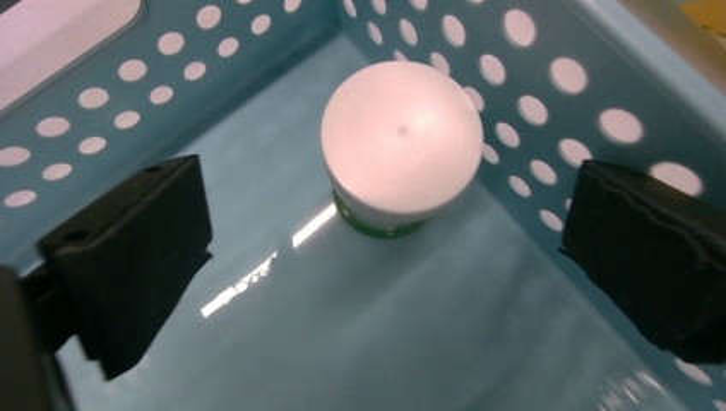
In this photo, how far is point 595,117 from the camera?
0.080 m

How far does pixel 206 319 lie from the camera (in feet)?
0.443

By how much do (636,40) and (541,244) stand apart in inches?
3.30

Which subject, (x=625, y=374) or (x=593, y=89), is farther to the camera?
(x=625, y=374)

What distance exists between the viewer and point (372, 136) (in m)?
0.090

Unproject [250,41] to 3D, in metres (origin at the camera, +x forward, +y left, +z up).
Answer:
(0.137, 0.041, 0.061)

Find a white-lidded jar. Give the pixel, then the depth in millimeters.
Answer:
(399,142), 90 millimeters

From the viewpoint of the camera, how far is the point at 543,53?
0.264 ft

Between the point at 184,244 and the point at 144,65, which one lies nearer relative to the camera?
the point at 184,244

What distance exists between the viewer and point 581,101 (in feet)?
0.264

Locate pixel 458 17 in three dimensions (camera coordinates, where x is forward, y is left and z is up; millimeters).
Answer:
(95, -25, 48)

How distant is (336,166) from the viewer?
8.9cm

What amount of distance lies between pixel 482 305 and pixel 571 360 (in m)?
0.036

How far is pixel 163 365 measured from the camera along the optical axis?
132mm

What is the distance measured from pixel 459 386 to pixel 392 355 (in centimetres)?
2.5

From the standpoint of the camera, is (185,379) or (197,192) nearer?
(197,192)

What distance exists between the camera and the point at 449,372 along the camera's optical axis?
13.0 cm

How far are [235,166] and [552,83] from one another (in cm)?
11.3
